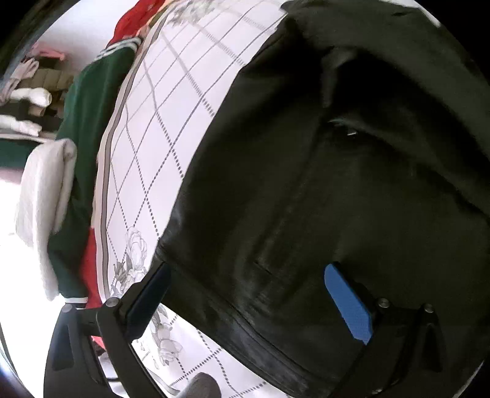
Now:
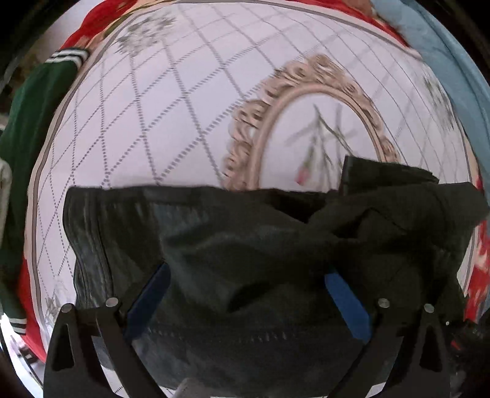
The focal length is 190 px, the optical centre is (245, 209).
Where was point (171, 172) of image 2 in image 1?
hidden
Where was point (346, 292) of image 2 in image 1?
on the gripper
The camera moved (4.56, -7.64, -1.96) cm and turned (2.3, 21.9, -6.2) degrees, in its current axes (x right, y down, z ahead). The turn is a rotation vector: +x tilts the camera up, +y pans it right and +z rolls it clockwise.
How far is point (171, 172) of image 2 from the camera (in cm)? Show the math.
Match in image 1: hidden, so can't triangulate
Estimated depth ≈ 17.3 cm
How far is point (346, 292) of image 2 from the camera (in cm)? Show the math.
Match in image 1: it moves with the camera, so can't triangulate
Estimated depth ≈ 7.5 cm
